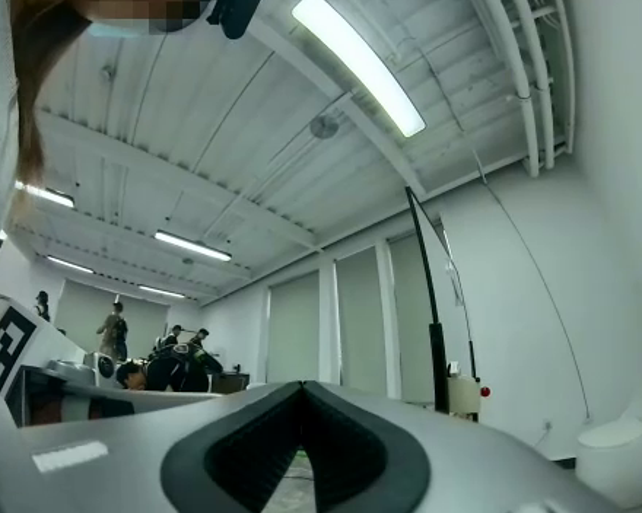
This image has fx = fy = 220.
depth of the point at [412, 236] = 2.58 metres.
the point at [466, 271] camera depth = 1.89 metres.
the point at [353, 318] range from camera = 2.73 metres.
the point at [245, 181]–the point at [221, 263] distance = 2.22 metres.
the point at [245, 181] camera distance = 2.29 metres.
est. distance the point at [466, 271] to the point at [311, 305] = 2.18 metres.
the point at [221, 263] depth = 3.96 metres.
